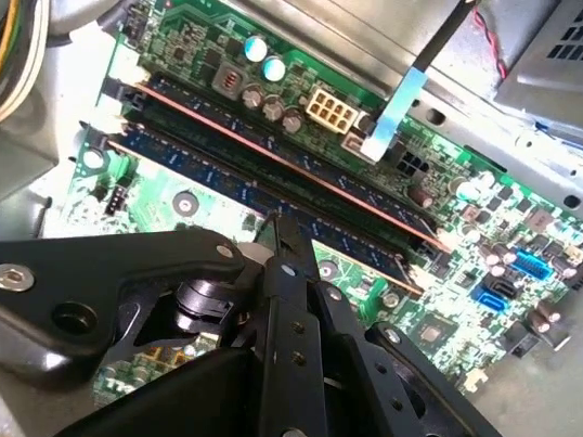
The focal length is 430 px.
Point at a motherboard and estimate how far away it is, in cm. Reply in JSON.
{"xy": [240, 129], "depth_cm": 15.7}
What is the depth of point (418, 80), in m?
0.159
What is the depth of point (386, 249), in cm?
19.7
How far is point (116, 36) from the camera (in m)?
0.163
